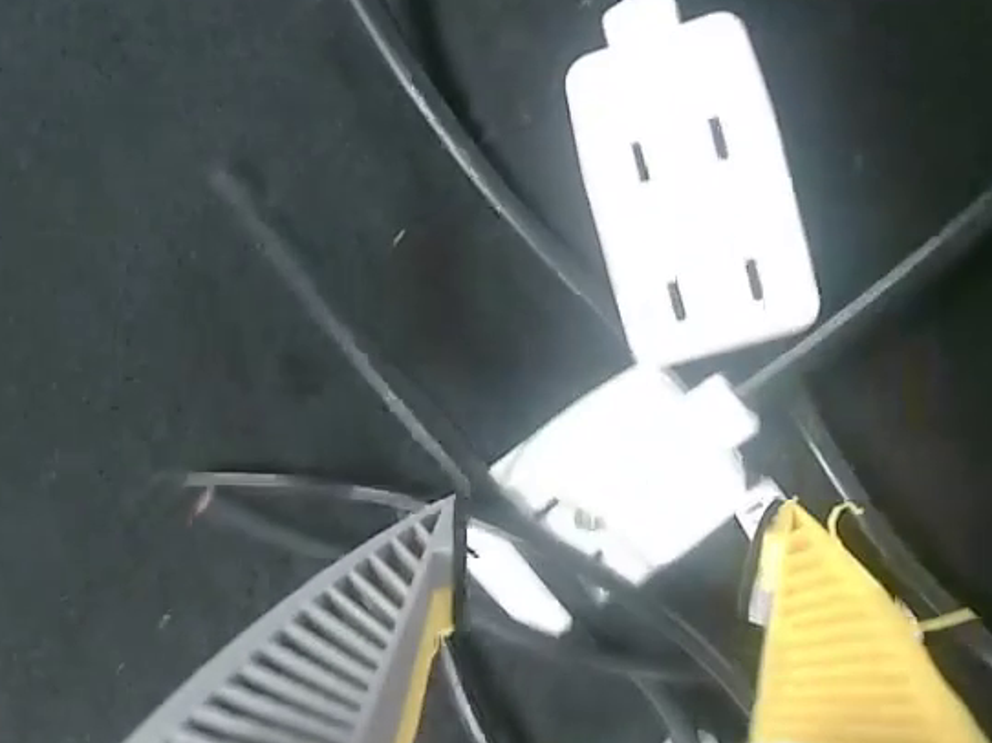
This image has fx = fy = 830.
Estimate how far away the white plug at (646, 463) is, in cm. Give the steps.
True span: about 3.8 cm
Edges: (558, 533), (735, 394)
Span in pixels = sqrt((735 - 558)^2 + (533 - 394)^2) = 225 px
Depth = focal length * true span / span in pixels = 830 * 3.8 / 225 = 14.0 cm
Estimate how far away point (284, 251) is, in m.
0.16
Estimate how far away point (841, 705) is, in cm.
8.6
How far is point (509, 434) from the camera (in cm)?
15.8
